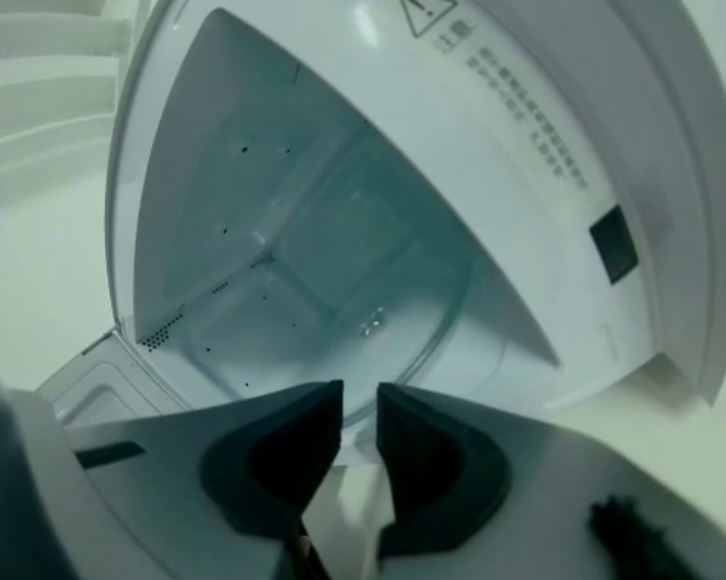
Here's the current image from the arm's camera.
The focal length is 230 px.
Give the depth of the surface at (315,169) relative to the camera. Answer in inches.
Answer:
About 10.4 inches from the camera.
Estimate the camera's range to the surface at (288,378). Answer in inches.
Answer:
11.9 inches or so.
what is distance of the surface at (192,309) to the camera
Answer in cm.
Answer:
The surface at (192,309) sits about 24.0 centimetres away.
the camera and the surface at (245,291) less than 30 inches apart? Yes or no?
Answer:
Yes
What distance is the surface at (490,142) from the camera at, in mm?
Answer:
I'd estimate 40 millimetres.
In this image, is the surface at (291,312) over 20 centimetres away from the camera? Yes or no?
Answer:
Yes
